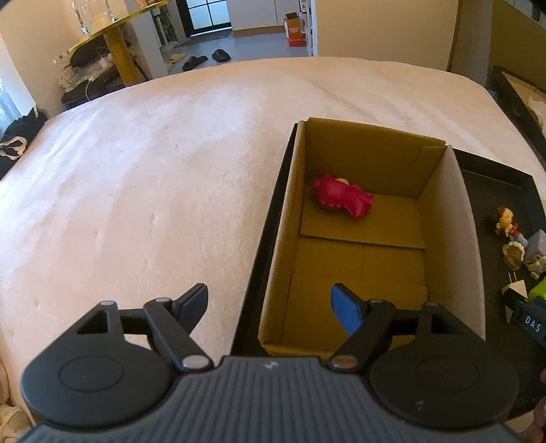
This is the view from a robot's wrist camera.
1. What's the camera depth reading for point (173, 165)? No need to be exact. Tell me briefly.
The distance between the lens and point (173, 165) is 376 mm.
2. Give the depth of point (416, 174) relative to the camera. No need to be exact. Tell me briefly.
The camera is separated from point (416, 174) by 246 mm.
3. how far apart point (318, 127) and point (198, 427)
No need to be exact. Tell me briefly.
Straight-line distance, point (318, 127) to point (198, 427): 245 mm.
